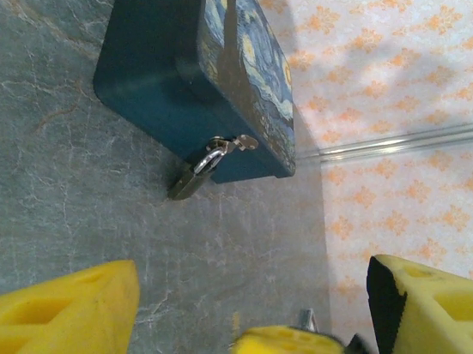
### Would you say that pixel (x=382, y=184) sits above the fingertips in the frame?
Yes

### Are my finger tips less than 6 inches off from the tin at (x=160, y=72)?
Yes

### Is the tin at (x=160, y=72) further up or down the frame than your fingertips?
Up

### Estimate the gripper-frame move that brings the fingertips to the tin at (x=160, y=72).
2.0 inches left / 1.2 inches up / 4.4 inches forward

